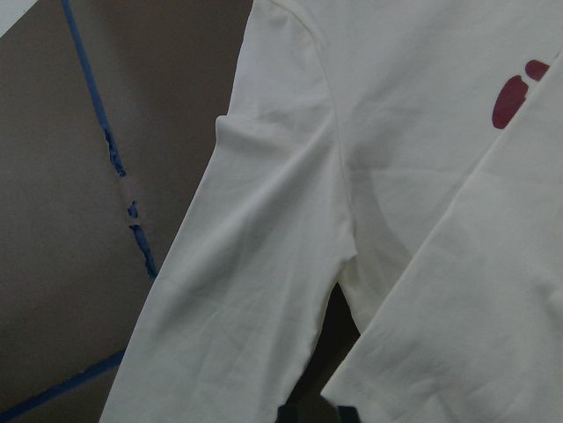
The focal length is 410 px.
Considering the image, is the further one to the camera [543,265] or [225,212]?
[225,212]

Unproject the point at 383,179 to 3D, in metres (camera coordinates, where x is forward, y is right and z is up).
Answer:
(0.268, 0.066, 0.020)

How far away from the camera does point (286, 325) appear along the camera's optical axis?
0.923 feet

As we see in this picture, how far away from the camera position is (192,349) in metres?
0.310

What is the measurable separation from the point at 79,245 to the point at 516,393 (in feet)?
1.177

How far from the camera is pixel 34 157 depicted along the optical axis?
1.390 ft

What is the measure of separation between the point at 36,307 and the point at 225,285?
8.47 inches

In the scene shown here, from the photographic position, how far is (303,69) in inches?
12.03

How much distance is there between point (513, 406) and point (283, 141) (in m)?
0.216

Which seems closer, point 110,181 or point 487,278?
point 487,278

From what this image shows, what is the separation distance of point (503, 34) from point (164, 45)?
0.274m

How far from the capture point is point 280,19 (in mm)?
322

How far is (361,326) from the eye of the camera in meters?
0.256

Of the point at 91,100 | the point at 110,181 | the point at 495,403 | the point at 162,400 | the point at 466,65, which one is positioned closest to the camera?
the point at 495,403

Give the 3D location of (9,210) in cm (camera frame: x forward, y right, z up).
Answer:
(42.9, -28.9, 0.0)

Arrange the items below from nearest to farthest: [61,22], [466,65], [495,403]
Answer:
[495,403] → [466,65] → [61,22]

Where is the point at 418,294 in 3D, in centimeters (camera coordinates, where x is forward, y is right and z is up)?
(23.7, 7.9, -4.9)

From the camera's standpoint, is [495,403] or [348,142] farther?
[348,142]

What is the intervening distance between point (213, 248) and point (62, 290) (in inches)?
6.69

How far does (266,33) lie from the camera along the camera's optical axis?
12.79 inches

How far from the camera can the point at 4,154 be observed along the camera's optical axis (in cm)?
44.6

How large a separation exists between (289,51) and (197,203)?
139 mm

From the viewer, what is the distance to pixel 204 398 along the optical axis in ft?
0.982
